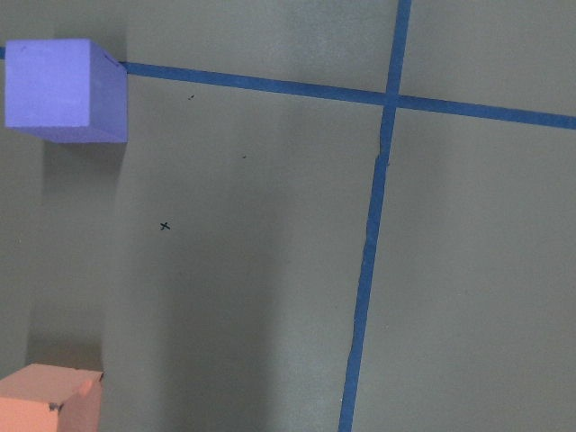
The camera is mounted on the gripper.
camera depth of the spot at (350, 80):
33.0 centimetres
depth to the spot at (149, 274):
33.5 centimetres
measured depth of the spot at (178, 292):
33.4 centimetres
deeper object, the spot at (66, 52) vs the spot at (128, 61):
The spot at (128, 61)
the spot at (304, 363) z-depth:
33.0 centimetres
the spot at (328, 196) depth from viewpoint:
33.0 centimetres
